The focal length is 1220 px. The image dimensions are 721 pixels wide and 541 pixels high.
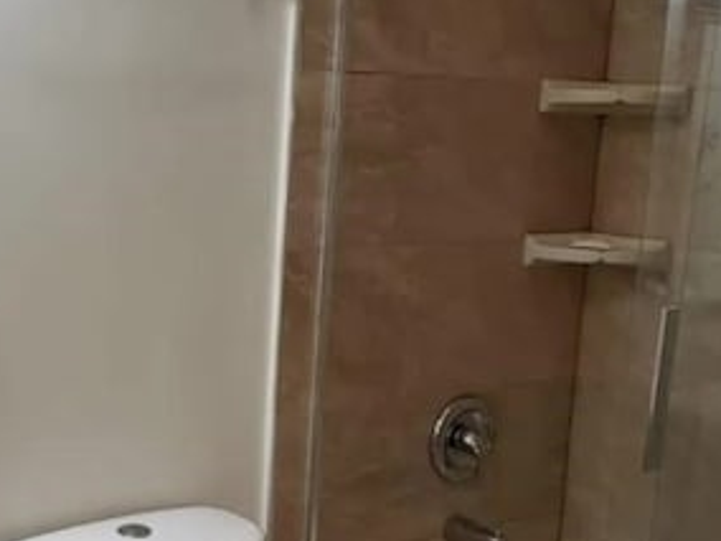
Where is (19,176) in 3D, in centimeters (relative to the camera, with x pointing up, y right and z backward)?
(14, -52, -182)

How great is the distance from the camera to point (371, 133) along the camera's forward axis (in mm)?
2252

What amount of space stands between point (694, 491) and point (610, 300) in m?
0.44

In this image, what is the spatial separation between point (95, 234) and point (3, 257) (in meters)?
0.16

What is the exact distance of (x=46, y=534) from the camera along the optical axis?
1884 millimetres

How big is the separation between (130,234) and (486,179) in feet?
2.58

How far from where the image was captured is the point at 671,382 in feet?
7.92

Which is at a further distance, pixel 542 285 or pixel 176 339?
pixel 542 285

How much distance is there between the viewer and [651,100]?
8.21 ft

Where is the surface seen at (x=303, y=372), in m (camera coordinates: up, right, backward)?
(-0.19, -0.10, -2.23)

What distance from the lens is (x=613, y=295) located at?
2.64 metres

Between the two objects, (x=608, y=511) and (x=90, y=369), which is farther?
(x=608, y=511)

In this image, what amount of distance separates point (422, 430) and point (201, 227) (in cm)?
66

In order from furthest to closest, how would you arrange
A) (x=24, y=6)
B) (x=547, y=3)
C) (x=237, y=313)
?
1. (x=547, y=3)
2. (x=237, y=313)
3. (x=24, y=6)

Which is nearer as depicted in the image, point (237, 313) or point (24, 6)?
point (24, 6)

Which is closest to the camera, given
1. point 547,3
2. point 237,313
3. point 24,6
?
point 24,6

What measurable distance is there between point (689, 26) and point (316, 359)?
95cm

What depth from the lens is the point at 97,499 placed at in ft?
6.48

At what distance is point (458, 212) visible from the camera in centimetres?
241

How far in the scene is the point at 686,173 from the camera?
2436 millimetres

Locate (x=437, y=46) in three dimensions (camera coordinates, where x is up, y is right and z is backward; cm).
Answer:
(41, 14, -234)

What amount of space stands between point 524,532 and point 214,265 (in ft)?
3.28

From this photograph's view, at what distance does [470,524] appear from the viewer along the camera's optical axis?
2.50m
